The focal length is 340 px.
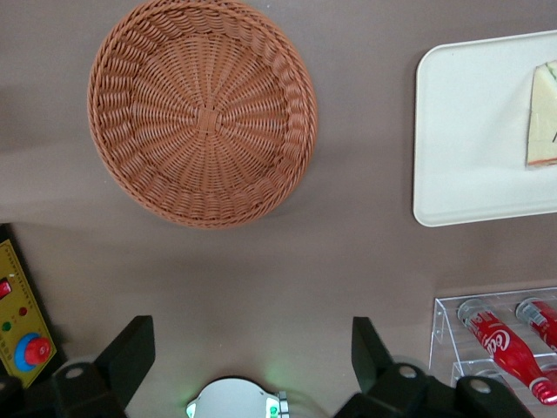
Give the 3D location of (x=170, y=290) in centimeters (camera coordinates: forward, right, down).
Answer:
(58.8, -19.3, 13.4)

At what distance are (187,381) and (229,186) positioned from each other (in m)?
0.422

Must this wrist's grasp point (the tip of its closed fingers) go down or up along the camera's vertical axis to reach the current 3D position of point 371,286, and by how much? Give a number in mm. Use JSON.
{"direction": "down", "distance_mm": 75}

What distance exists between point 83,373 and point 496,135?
0.572m

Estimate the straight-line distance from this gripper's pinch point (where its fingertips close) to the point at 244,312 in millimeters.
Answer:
464

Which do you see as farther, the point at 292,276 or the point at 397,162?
the point at 292,276

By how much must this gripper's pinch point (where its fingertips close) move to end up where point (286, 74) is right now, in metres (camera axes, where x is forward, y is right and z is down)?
(0.262, 0.020, -0.228)

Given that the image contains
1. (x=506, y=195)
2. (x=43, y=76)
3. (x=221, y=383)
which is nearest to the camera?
(x=43, y=76)

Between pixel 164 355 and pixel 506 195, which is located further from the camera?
pixel 164 355

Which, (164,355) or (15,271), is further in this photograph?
(164,355)

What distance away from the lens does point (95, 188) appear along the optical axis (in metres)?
0.517

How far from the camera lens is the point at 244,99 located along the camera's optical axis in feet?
1.507

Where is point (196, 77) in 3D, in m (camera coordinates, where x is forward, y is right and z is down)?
(0.450, -0.113, -0.182)

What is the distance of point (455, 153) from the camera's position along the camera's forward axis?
507mm

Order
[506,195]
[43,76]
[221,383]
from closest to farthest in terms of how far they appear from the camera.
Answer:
[43,76], [506,195], [221,383]

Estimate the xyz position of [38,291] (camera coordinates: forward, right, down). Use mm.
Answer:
(583, -421, 135)

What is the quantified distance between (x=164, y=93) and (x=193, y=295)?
0.336 m

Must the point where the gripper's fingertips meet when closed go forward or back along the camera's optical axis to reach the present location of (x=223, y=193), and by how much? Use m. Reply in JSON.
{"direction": "forward", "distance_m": 0.344}

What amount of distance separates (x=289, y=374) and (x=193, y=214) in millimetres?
389

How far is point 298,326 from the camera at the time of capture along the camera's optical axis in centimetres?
62.1

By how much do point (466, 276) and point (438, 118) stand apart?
0.934 feet

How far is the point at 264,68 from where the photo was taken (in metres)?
0.444

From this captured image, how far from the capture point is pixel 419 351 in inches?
25.60

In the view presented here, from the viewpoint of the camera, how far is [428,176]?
0.519 metres

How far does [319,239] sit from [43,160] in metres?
0.438

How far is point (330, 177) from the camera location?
51.7cm

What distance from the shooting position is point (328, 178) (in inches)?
20.41
